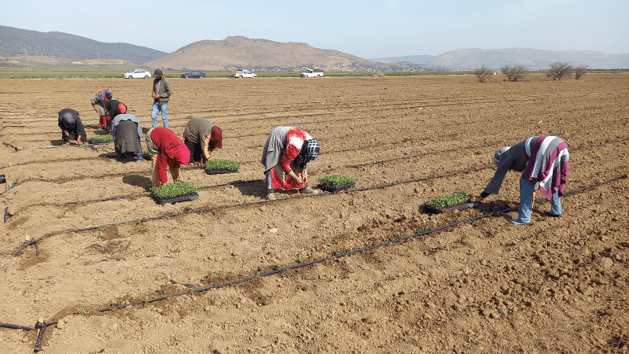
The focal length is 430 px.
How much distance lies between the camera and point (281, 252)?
18.0 ft

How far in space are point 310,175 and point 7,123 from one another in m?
11.3

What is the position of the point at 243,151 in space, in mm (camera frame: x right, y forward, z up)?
(-1785, 10727, 641)

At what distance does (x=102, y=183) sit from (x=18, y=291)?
3.74 m

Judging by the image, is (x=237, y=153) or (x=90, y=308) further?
(x=237, y=153)

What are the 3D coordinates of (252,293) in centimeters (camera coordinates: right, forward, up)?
(-66, 459, -125)

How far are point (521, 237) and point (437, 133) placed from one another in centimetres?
729

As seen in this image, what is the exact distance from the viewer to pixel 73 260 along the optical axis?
17.1ft

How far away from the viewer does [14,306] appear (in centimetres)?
429

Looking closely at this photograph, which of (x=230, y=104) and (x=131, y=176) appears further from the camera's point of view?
(x=230, y=104)

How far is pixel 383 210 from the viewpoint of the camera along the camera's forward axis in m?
6.80

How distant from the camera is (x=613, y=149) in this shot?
1059 cm

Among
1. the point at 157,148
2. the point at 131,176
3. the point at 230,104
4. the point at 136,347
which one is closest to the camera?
the point at 136,347

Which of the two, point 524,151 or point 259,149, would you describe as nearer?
point 524,151

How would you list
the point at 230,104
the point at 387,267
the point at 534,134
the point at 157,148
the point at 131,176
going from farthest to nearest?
the point at 230,104 → the point at 534,134 → the point at 131,176 → the point at 157,148 → the point at 387,267

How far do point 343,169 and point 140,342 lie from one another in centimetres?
590

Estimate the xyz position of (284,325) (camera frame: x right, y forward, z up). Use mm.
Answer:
(-288, 4070, -1411)

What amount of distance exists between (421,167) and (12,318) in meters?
7.41

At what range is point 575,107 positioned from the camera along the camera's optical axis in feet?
59.1

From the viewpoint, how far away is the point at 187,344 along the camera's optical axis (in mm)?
3836

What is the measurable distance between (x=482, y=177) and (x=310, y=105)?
11.6 m

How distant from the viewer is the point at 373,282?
15.7ft

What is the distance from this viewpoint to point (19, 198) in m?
7.24
